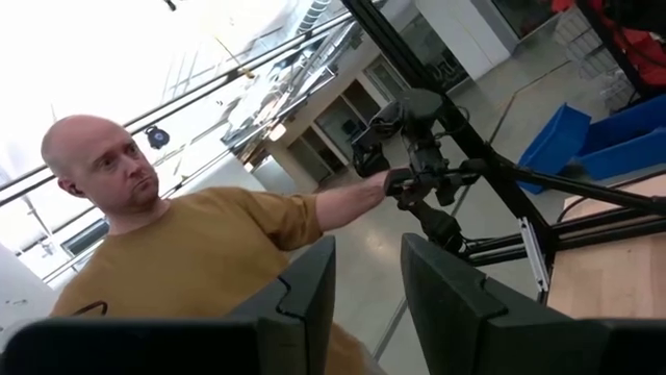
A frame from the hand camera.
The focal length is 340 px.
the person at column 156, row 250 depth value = 0.55 m
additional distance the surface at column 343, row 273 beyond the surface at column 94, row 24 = 1.60 m
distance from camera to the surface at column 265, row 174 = 5.37 m
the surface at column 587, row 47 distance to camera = 2.27 m
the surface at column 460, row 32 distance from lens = 5.37 m
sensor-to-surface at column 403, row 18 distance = 5.66 m
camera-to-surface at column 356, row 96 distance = 5.72 m
